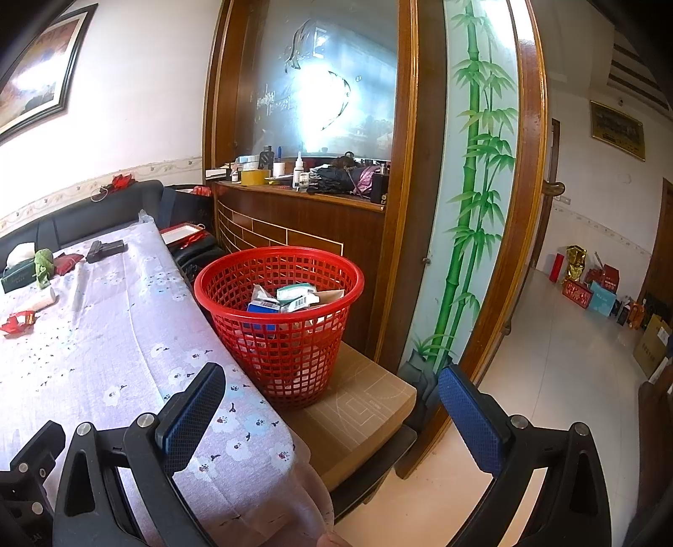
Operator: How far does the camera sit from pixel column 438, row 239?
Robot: 58.8 cm
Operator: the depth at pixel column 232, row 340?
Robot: 26.5 cm
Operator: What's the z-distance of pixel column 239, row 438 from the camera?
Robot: 15.8 cm
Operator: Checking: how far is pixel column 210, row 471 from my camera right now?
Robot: 13.0 cm
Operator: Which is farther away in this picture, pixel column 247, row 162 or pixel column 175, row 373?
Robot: pixel column 247, row 162
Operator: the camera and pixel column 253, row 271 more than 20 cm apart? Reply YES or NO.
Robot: YES
